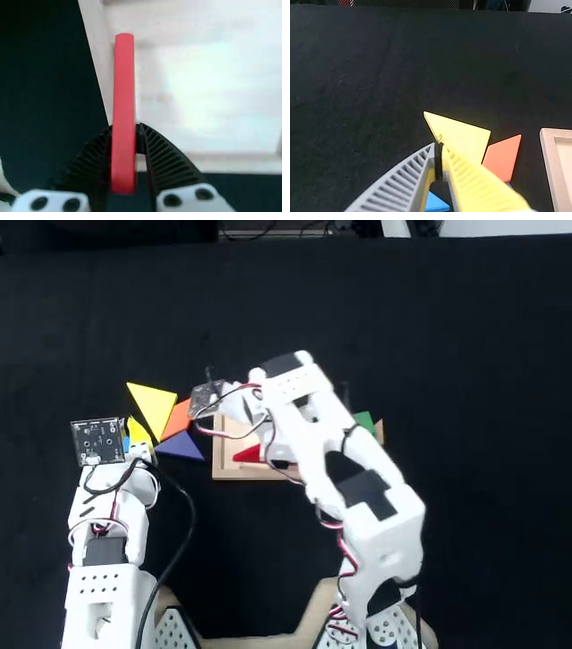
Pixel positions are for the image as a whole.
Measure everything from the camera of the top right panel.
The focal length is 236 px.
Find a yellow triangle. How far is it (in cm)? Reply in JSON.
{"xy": [461, 134], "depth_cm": 22.0}
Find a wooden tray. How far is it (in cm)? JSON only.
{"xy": [549, 164], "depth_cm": 19.9}
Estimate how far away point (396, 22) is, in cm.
35.5
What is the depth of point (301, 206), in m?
0.178
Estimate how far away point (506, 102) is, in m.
0.252
